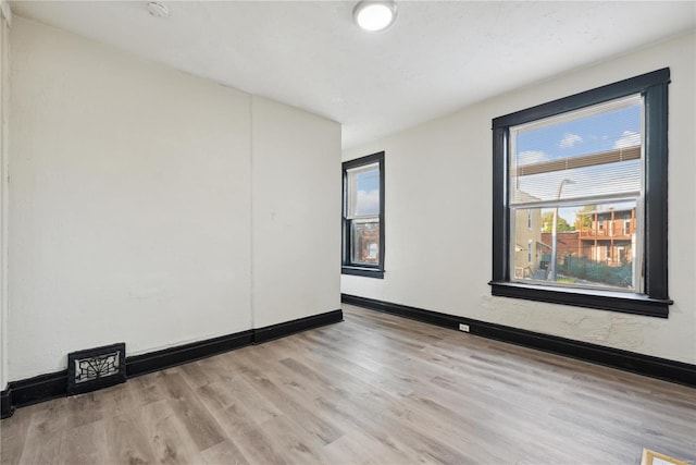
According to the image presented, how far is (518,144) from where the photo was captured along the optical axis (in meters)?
3.30

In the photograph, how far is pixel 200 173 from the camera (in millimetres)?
2840

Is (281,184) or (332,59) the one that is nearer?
(332,59)

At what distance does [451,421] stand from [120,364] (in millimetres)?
2452

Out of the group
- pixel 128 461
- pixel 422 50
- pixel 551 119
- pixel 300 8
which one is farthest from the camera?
pixel 551 119

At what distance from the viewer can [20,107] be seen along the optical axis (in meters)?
2.05

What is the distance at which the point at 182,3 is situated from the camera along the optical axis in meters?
1.96

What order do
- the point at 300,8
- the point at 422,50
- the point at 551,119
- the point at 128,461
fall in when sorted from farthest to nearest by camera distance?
the point at 551,119, the point at 422,50, the point at 300,8, the point at 128,461

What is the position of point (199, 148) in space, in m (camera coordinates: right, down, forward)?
(-1.40, -0.79, 2.84)

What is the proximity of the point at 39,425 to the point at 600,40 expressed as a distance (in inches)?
184

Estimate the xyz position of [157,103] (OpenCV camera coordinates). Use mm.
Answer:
(-1647, -1107, 2605)

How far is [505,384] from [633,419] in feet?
2.34

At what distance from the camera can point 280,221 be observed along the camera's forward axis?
346 centimetres

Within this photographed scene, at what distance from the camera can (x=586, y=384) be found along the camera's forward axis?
2289 millimetres

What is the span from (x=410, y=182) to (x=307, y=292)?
207 centimetres

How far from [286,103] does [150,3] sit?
1644 millimetres

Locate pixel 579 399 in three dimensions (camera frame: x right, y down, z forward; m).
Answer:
(1.60, 1.15, 2.09)

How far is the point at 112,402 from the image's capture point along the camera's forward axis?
2.06m

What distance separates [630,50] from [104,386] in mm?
4936

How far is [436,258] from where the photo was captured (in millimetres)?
3936

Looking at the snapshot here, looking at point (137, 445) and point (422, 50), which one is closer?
point (137, 445)

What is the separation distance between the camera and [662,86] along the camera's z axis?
2.39 meters

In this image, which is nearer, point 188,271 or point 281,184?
point 188,271
